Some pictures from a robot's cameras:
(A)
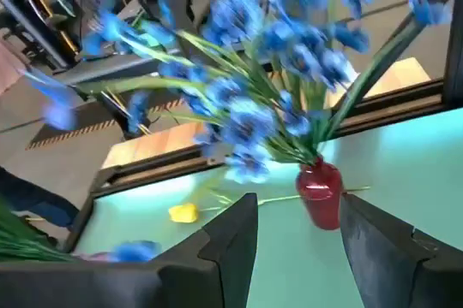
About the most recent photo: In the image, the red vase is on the right.
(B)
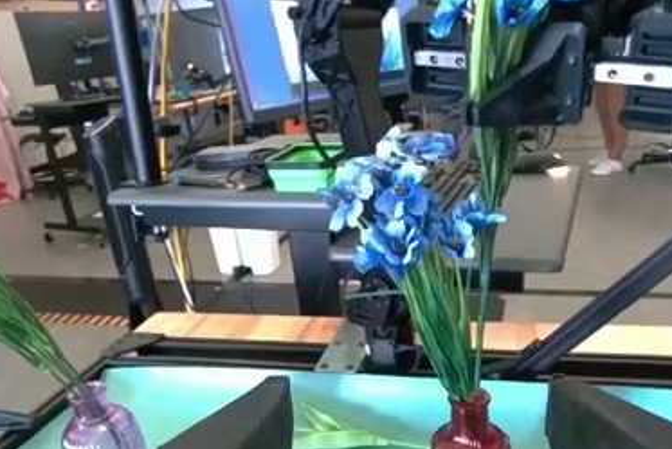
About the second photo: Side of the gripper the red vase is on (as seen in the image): right
